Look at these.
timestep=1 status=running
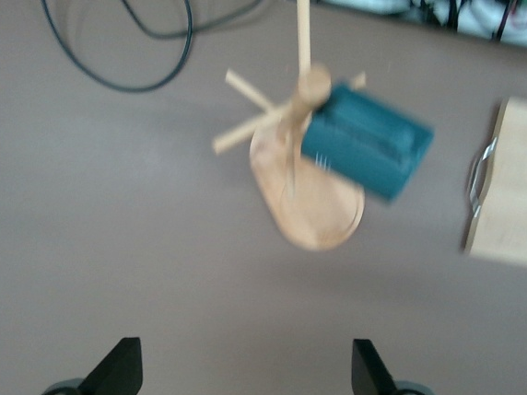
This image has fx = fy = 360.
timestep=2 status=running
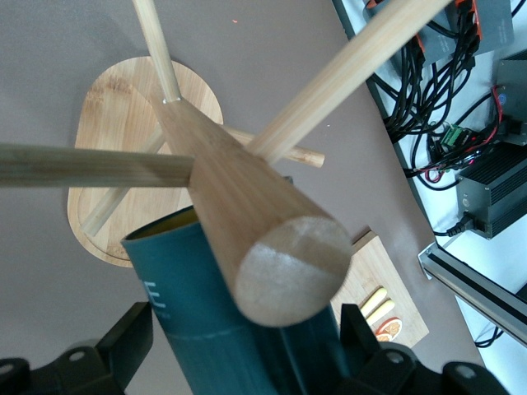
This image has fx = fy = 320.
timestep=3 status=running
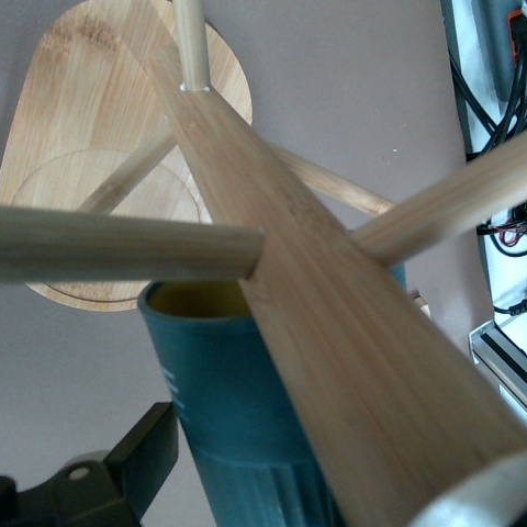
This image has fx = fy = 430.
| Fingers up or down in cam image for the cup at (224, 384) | Up. |
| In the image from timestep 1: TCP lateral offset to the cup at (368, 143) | Right by 3 in. |
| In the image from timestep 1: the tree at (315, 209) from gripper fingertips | 16 in. |
